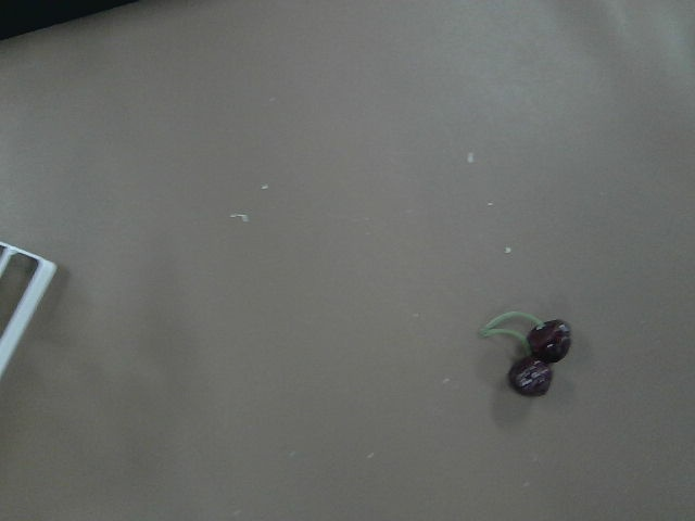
Question: Please tell me the depth of the spot at pixel (143,483) as seen from the camera. In meters, please.
Answer: Maybe 0.309 m.

Question: What's the 3D distance the spot at pixel (143,483) to the spot at pixel (106,261)? In meters, please.
Answer: The distance is about 0.145 m.

Question: The spot at pixel (106,261) — depth? In meters, please.
Answer: Looks like 0.340 m.

Question: How far off is the spot at pixel (520,401) from whoever took this picture? In meters, please.
Answer: Approximately 0.323 m.

Question: From this vantage point, how far off is the spot at pixel (460,294)? In meters, please.
Answer: It's roughly 0.338 m from the lens.

Question: Now find how far the spot at pixel (48,468) is from the spot at pixel (520,401). In meters, please.
Answer: Close to 0.298 m.

